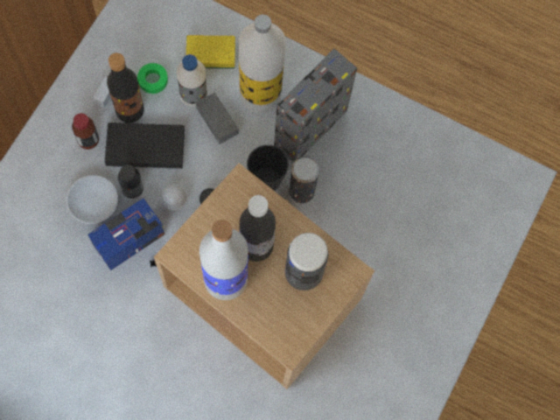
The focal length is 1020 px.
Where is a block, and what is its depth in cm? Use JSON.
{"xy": [101, 94], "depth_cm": 209.3}
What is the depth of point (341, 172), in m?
2.089
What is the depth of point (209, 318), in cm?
197.7
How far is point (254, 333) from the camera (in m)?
1.756
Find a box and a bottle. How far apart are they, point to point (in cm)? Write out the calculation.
Box: at (144, 145), depth ≈ 206.8 cm
Bottle: at (224, 261), depth ≈ 157.1 cm
Gap in the image plane ≈ 28.0 cm
Depth gap = 206.8 - 157.1 = 49.7 cm
Straight-line distance = sqrt(gap in the image plane^2 + depth gap^2) = sqrt(28.0^2 + 49.7^2) = 57.0 cm
